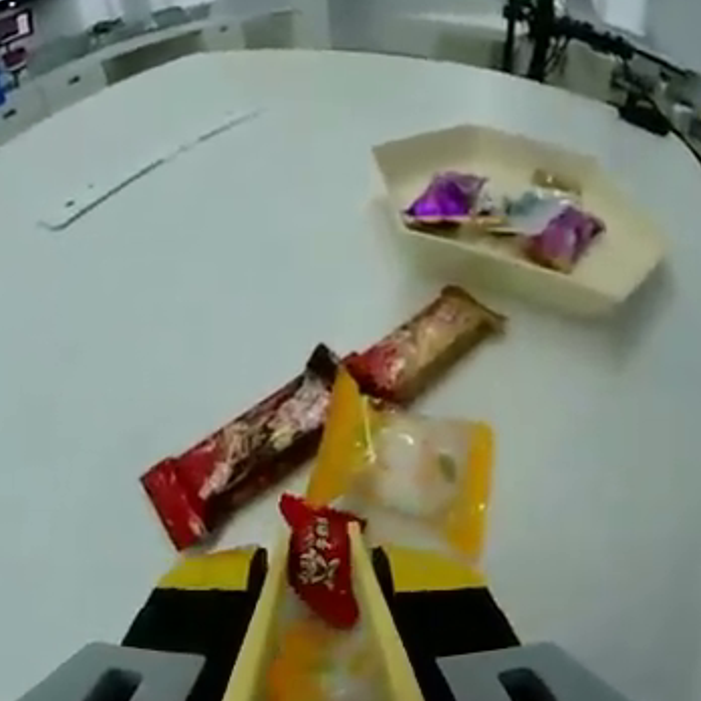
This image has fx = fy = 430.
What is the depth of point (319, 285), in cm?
22.8
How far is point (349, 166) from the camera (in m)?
0.324
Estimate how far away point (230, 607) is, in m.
0.075
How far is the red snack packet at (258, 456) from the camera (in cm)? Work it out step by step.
True span ≈ 2.7 cm
Edge pixels: (234, 422), (276, 481)
Apparent span = √((276 - 234)² + (481 - 422)²) = 72 px
Depth = focal length · true span / apparent span = 430 · 2.7 / 72 = 16.1 cm
